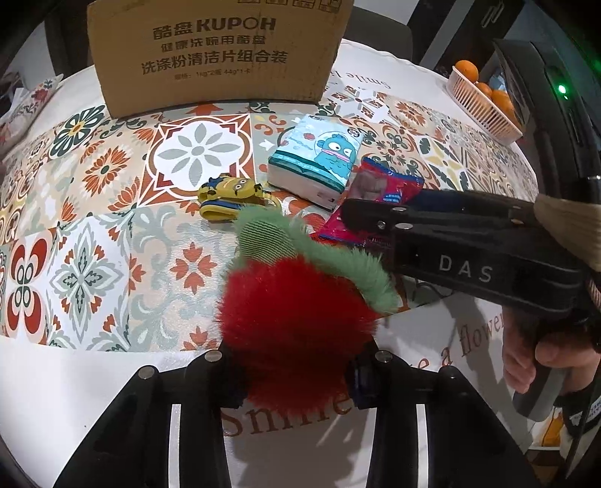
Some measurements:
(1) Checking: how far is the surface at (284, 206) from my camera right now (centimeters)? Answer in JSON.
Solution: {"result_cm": 15.6}
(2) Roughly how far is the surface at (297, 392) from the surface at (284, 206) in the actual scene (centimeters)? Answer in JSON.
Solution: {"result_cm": 11.7}
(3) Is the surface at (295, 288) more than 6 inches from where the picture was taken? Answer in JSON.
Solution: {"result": false}
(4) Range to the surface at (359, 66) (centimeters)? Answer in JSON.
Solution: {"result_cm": 29.6}
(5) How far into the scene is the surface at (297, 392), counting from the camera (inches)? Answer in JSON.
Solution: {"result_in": 3.1}
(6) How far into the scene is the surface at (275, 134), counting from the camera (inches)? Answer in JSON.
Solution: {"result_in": 7.1}
